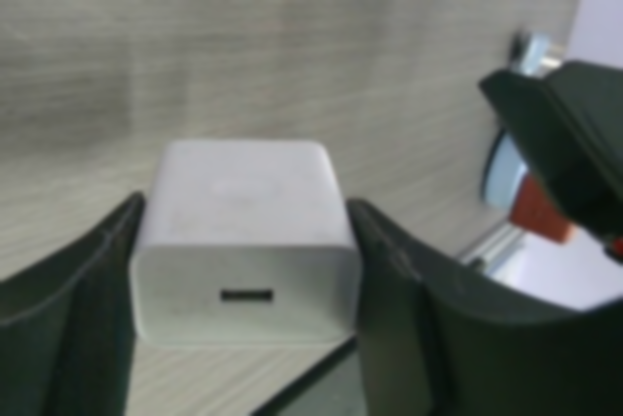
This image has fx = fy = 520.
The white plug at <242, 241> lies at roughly eleven centimetres from the camera.
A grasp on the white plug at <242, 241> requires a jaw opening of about five centimetres.
